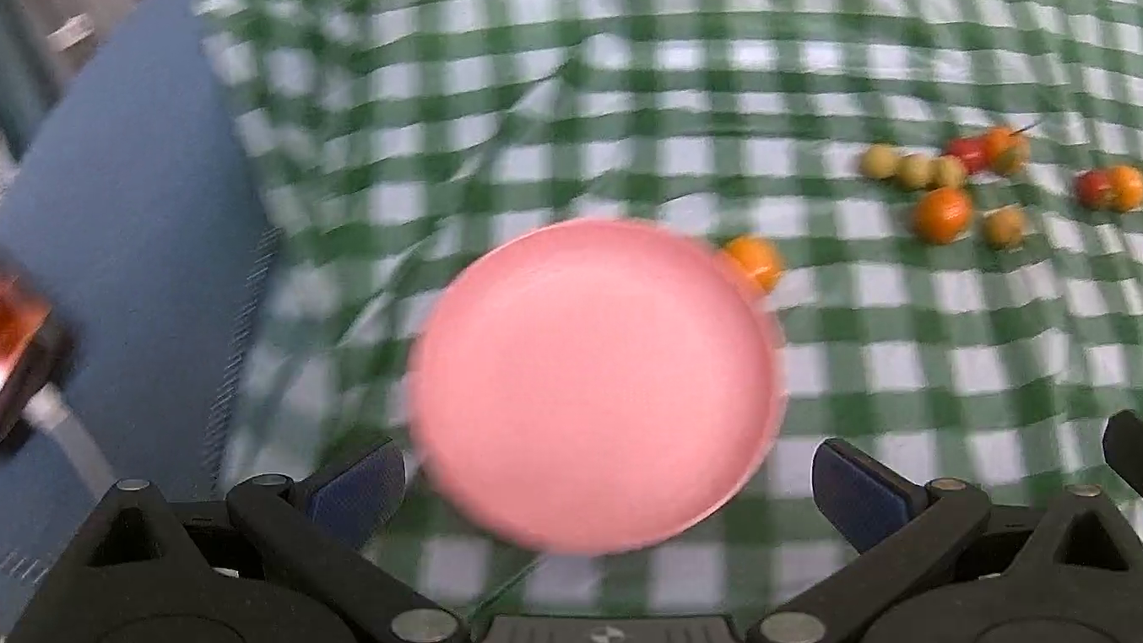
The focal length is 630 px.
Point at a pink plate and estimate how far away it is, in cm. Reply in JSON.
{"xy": [598, 391], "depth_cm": 34.1}
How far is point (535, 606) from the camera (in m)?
0.280
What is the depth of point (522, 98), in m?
0.457
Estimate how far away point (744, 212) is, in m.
0.415
